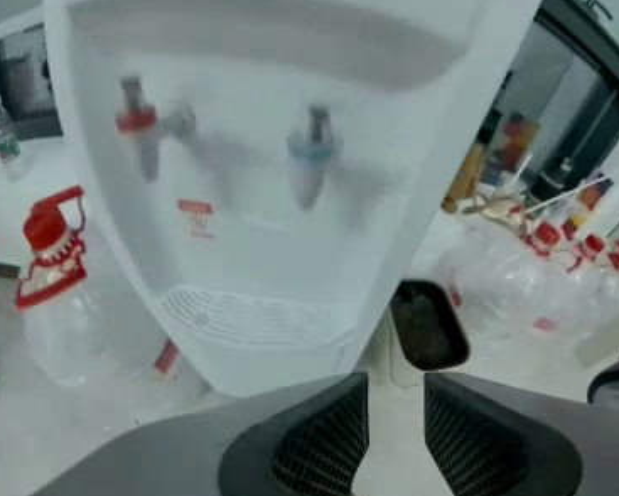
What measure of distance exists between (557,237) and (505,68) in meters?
0.554

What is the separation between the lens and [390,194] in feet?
0.611

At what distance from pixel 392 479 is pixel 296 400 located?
66.3 cm

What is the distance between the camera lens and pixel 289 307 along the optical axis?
306 mm

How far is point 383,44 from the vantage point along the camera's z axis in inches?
4.44

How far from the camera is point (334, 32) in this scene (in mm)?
114

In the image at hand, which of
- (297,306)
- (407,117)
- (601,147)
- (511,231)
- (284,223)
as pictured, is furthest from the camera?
(601,147)

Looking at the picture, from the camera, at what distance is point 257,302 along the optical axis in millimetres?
307

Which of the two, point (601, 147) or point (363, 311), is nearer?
point (363, 311)

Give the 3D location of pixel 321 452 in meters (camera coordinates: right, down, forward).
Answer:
(0.000, 0.073, 0.079)

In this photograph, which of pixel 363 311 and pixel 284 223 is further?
pixel 363 311

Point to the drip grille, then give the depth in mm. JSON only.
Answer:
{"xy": [252, 314], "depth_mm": 301}

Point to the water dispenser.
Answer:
[285,41]

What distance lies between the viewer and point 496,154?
1.021 meters

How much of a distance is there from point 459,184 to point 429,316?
377mm

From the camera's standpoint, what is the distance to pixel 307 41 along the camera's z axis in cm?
11.9

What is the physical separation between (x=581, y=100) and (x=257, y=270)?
4.819 ft

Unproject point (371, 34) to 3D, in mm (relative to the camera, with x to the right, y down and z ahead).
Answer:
(25, -114, 110)

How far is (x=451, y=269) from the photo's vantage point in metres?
0.625
